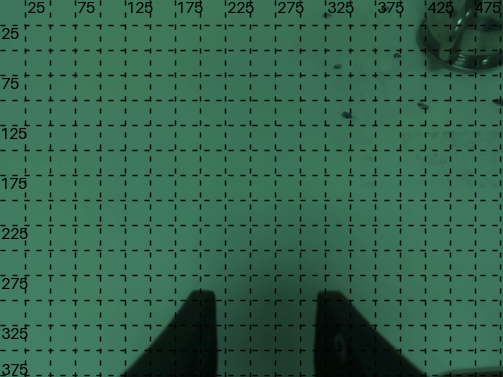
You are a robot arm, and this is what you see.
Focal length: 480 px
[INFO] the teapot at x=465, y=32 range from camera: 0.43 metres.
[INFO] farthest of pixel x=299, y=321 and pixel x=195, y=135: Pixel x=195, y=135.
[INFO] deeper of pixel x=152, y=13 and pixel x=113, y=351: Pixel x=152, y=13.
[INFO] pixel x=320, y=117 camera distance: 0.43 metres.
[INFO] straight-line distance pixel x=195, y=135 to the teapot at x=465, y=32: 0.26 metres.
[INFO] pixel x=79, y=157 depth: 0.42 metres.
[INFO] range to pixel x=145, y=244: 0.37 metres.
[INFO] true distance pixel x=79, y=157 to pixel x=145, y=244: 0.11 metres.
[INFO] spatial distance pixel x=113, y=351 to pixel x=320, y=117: 0.25 metres.
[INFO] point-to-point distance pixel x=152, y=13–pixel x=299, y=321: 0.35 metres.
